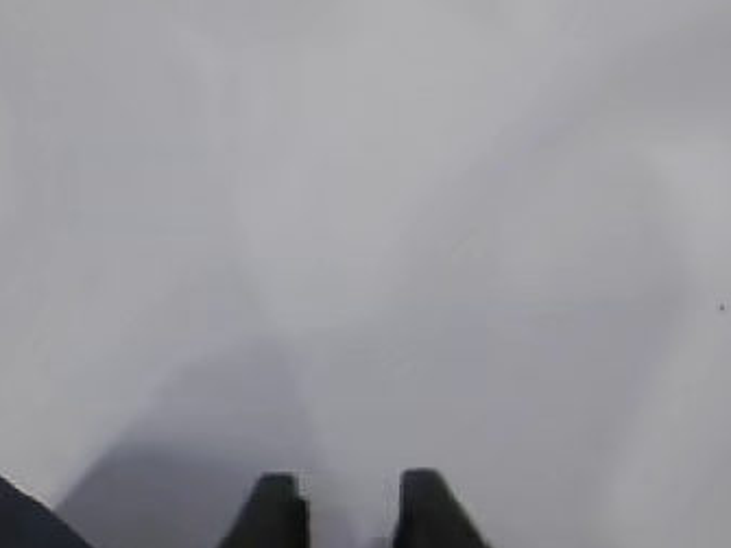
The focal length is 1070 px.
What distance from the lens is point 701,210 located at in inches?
8.69

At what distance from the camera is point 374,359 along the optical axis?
235mm

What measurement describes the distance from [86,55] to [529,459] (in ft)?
0.47

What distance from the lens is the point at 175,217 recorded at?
0.25 metres

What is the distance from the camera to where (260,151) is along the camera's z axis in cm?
24.7

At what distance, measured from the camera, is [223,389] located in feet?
0.80

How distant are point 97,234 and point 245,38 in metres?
0.06

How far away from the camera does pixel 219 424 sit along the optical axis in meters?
0.24

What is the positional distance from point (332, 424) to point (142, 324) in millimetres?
52

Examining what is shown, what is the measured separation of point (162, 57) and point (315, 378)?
8.5 centimetres

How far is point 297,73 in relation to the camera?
0.809 ft

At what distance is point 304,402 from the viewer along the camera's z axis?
23.8cm

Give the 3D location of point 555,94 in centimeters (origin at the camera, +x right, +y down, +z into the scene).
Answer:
(4.0, -3.8, 23.1)

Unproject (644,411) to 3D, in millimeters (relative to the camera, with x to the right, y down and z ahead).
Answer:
(57, 28, 219)

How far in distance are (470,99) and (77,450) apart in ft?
0.40

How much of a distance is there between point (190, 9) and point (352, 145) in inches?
2.06

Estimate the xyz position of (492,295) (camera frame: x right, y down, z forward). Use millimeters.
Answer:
(27, 5, 230)

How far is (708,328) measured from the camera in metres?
0.22
